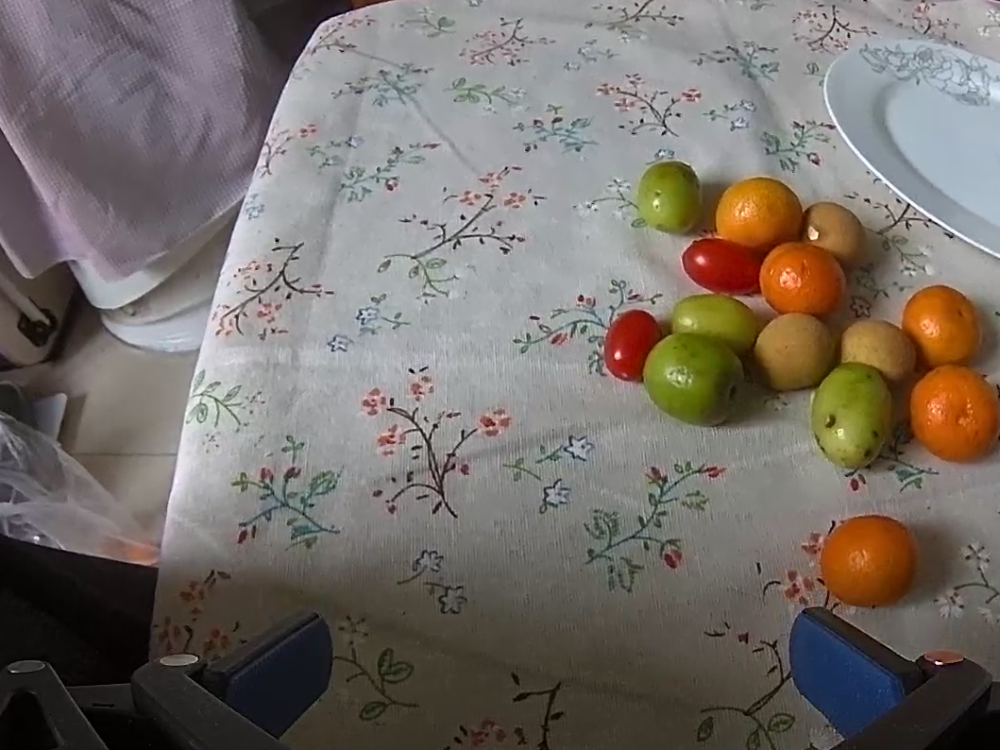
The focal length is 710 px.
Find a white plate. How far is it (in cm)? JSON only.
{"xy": [977, 145], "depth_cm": 30.7}
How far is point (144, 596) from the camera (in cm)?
21.5
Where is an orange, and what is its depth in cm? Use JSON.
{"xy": [868, 559], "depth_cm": 18.5}
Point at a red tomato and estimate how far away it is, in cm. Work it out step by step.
Location: (632, 337)
Edges: (614, 377), (644, 310)
Span in pixels = √((644 − 614)² + (377 − 310)²) = 73 px
Actual span ≈ 2.6 cm
Distance from the camera = focal length × actual span / span in pixels = 710 × 2.6 / 73 = 25.3 cm
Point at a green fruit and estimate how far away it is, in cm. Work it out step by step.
Location: (694, 376)
Edges: (647, 359), (737, 394)
Span in pixels = √((737 − 647)² + (394 − 359)²) = 97 px
Actual span ≈ 3.1 cm
Distance from the camera = focal length × actual span / span in pixels = 710 × 3.1 / 97 = 22.7 cm
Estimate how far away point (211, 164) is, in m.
0.525
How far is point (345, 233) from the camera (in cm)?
29.1
